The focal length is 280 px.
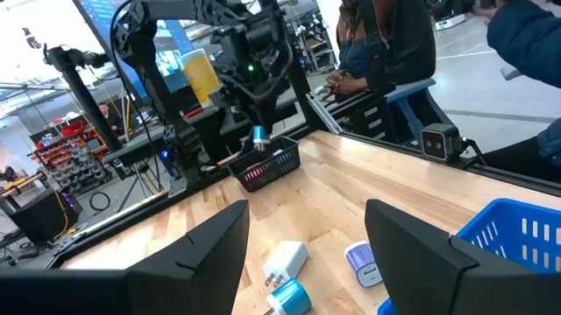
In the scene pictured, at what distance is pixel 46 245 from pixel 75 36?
2.637m

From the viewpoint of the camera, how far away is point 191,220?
588mm

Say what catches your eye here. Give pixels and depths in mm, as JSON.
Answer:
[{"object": "pale wooden table", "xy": [351, 189], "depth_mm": 452}, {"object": "small blue block", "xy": [259, 136], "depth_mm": 602}]

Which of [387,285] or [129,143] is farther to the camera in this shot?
[129,143]

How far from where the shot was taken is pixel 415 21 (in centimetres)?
80.7

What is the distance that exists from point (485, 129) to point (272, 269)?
2047mm

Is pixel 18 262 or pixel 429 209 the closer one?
pixel 429 209

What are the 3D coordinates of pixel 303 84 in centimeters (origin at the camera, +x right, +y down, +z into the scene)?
(5.5, -20.2, 75.6)

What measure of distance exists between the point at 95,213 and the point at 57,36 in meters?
2.264

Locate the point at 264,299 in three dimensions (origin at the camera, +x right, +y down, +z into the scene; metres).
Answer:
(-0.021, 0.155, 0.315)

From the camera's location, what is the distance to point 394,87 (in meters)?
0.847

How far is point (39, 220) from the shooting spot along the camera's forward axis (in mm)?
3395

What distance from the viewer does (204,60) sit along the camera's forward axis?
3.599ft

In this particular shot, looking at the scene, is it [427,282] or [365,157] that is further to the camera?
[365,157]

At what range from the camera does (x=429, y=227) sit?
3.13 inches

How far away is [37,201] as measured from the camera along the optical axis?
3371 millimetres

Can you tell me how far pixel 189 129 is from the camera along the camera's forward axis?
0.711m

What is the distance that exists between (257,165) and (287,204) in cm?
11.8
